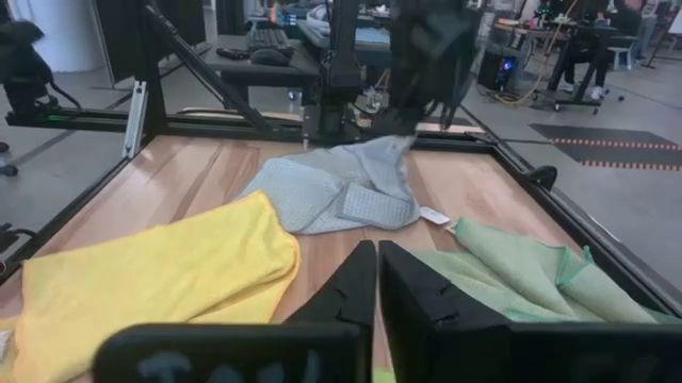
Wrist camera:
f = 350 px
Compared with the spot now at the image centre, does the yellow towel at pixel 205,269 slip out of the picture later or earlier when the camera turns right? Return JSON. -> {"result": "earlier"}
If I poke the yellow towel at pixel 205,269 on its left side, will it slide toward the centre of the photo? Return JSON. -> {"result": "yes"}
